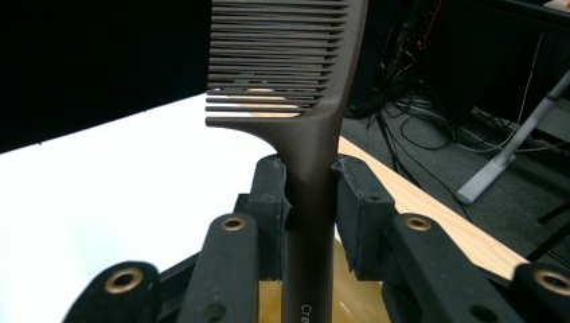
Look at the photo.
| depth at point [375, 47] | 1441 mm |
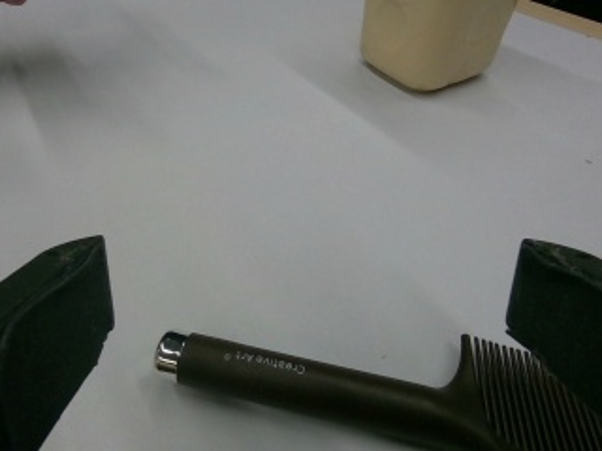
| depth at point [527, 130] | 277 mm |
